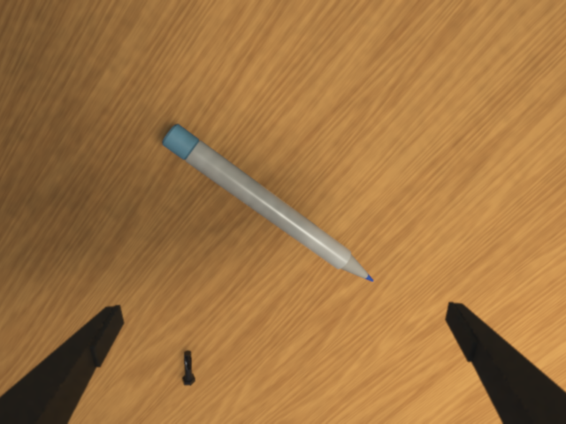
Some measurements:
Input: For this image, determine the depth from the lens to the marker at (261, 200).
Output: 0.206 m
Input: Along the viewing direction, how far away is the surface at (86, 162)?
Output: 0.212 m
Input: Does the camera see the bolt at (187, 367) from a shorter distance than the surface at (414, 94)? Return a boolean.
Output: false
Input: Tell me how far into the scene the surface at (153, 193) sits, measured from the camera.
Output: 0.219 m
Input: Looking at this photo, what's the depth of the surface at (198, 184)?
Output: 0.216 m
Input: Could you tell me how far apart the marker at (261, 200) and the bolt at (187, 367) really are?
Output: 0.132 m
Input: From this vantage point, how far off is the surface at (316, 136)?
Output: 0.205 m
